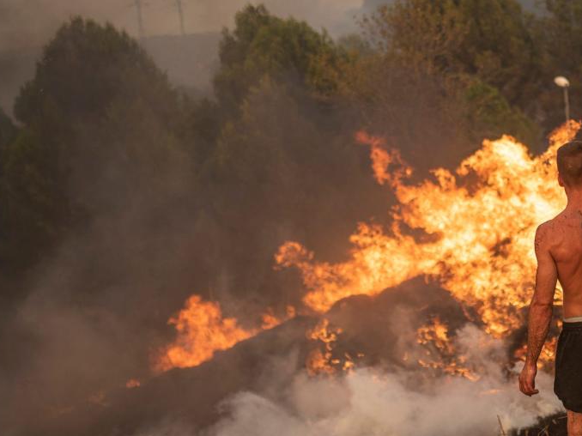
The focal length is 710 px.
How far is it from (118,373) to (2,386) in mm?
3326

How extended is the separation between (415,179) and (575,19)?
11.6 m

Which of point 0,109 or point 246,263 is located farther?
point 0,109

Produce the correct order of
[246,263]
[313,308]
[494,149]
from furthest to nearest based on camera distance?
[246,263] → [313,308] → [494,149]

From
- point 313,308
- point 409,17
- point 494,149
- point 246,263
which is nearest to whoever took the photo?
point 494,149

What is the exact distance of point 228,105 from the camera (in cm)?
2821

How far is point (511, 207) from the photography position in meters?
12.1

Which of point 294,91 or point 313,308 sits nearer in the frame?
point 313,308

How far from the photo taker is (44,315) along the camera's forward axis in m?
22.1

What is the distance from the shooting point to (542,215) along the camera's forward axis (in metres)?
11.8

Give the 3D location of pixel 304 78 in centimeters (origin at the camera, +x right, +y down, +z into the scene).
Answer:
(54, -572, 2893)

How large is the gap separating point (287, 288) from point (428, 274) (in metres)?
10.5

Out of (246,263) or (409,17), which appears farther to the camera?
(409,17)

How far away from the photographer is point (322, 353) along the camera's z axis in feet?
36.2

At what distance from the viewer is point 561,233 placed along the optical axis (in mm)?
4436

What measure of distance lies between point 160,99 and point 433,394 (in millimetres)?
19792

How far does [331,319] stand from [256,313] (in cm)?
1071

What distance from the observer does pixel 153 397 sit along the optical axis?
11085mm

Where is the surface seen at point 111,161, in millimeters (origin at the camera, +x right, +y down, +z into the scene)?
(-6507, -2033, 25402)

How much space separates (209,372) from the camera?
11297 mm

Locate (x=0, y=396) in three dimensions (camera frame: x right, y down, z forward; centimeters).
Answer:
(-765, 471, 1866)

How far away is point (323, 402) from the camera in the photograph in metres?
10.1

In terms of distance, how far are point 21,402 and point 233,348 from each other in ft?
27.9
